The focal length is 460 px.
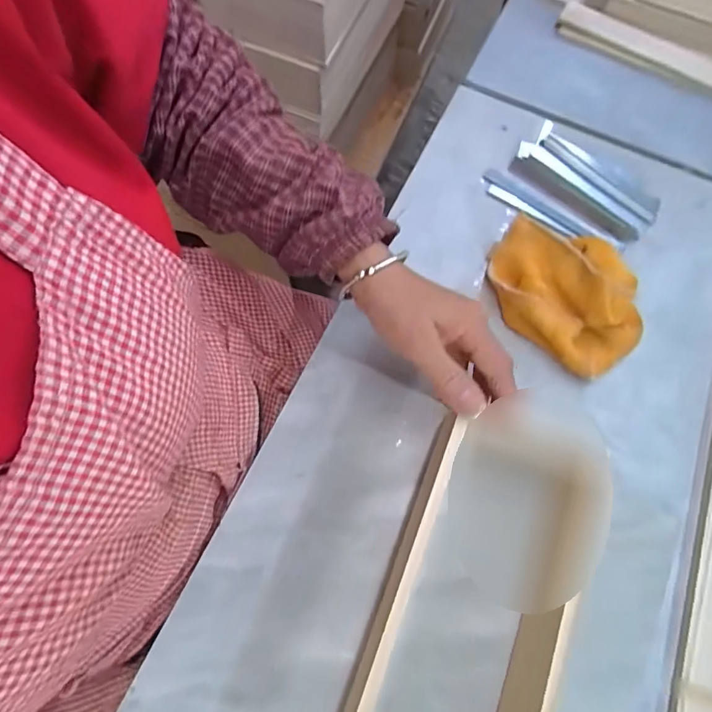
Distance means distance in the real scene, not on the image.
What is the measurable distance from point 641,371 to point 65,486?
1.287ft

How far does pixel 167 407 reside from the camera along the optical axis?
0.626ft

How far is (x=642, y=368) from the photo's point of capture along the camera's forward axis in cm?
36.8

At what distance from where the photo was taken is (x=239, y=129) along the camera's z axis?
0.919ft

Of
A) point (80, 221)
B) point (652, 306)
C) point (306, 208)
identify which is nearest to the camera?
point (80, 221)

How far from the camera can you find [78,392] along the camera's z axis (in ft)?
0.490

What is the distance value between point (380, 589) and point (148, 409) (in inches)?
8.47

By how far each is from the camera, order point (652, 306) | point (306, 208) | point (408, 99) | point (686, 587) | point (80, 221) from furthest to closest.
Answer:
point (408, 99) > point (652, 306) > point (686, 587) > point (306, 208) > point (80, 221)

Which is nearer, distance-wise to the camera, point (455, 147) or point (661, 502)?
point (661, 502)

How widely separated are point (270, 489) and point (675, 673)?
0.301m

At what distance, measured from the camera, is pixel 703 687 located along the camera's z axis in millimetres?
302

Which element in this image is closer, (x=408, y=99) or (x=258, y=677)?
(x=258, y=677)

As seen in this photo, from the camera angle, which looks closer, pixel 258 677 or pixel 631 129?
pixel 258 677

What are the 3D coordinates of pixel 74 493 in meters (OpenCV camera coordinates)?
(-0.094, 0.046, 0.153)

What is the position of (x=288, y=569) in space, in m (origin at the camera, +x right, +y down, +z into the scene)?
(-0.047, 0.149, 0.319)

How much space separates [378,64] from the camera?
70.3cm

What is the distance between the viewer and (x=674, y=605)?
0.316 meters

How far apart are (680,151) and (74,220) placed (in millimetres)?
516

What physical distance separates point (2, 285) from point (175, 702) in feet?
0.955

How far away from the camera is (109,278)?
6.62 inches

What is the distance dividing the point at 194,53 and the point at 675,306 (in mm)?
408

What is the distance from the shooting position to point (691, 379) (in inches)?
14.44

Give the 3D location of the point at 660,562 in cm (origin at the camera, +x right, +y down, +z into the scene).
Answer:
(21.3, 14.4, 31.9)
